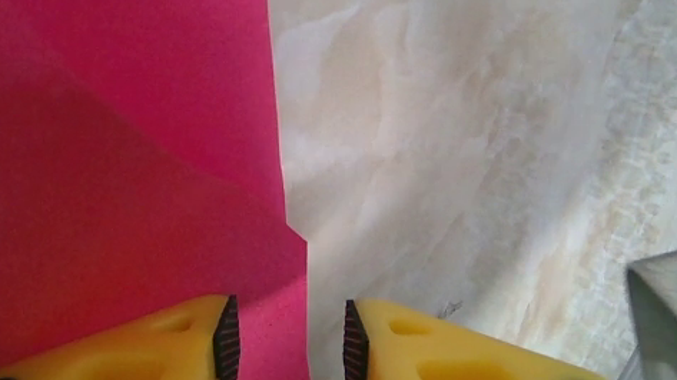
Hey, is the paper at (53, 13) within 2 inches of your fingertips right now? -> Nope
